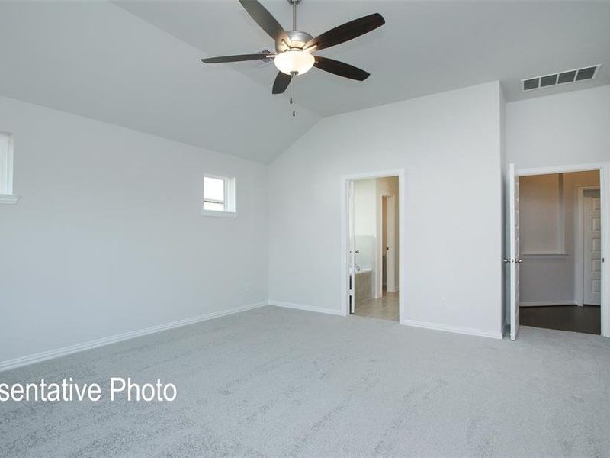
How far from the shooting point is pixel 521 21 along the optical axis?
321cm

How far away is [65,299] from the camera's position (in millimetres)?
3535

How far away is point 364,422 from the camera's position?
239cm

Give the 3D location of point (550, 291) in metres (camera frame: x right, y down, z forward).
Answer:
(4.13, 1.05, 6.51)

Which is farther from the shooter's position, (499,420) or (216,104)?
(216,104)

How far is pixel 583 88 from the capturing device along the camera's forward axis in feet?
15.1

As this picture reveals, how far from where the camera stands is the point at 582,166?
182 inches

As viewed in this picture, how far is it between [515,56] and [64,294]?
5123mm

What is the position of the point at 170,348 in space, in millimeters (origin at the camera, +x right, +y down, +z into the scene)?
(-1432, 1261, 3766)

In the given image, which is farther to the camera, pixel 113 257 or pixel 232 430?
pixel 113 257

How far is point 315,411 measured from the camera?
2.52 meters

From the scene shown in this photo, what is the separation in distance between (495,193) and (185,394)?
12.9ft

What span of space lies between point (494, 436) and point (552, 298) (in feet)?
17.1

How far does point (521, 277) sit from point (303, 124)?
15.0 feet

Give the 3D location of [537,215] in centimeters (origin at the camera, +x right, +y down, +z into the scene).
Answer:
(403, -23, 666)

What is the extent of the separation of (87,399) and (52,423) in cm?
33

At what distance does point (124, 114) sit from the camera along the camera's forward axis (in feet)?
12.8

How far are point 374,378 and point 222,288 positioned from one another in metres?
2.95

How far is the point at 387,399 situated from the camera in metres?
2.73

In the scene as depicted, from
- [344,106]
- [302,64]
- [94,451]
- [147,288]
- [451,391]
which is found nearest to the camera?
[94,451]

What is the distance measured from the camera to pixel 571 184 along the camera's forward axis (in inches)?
256

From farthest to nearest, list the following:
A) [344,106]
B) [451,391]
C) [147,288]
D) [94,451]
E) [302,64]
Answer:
1. [344,106]
2. [147,288]
3. [451,391]
4. [302,64]
5. [94,451]

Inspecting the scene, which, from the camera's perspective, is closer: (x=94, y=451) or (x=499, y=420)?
(x=94, y=451)
